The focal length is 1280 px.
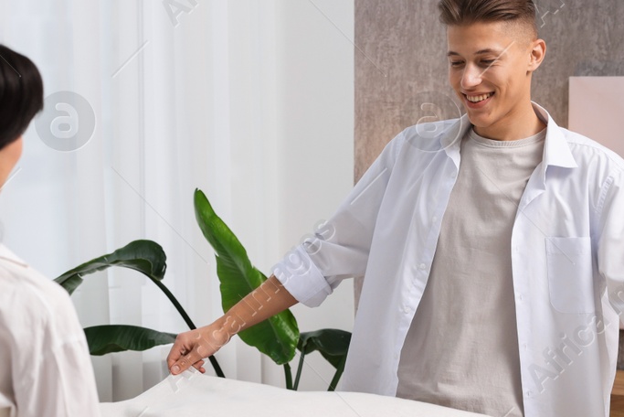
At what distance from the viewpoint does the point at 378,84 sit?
3567 mm

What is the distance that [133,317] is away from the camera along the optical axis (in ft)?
10.4

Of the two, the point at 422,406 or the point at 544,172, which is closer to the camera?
the point at 422,406

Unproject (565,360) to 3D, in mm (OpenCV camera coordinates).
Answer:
(446, 269, 2265)

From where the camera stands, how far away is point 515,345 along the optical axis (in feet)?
7.48

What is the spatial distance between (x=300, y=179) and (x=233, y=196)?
223 millimetres

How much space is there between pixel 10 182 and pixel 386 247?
998 mm

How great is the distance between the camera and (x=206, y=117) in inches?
130

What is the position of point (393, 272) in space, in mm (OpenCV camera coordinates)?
(151, 119, 2387)

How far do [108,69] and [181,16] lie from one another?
0.26 m

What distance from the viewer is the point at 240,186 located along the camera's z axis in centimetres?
342

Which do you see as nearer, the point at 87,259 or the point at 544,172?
the point at 544,172

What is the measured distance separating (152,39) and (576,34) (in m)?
1.15

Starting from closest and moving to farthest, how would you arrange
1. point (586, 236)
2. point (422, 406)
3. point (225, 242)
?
point (422, 406), point (586, 236), point (225, 242)

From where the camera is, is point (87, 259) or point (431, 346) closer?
point (431, 346)

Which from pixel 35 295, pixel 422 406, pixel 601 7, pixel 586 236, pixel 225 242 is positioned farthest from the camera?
pixel 601 7

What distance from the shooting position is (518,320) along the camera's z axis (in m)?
2.23

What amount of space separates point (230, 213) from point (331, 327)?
440 millimetres

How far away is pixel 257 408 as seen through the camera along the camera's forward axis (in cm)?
171

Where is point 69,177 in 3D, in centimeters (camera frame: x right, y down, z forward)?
(-58, -7, 306)

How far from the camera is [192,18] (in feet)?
10.8

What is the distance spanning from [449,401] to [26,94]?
1.23 meters

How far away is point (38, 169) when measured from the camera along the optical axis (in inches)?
119
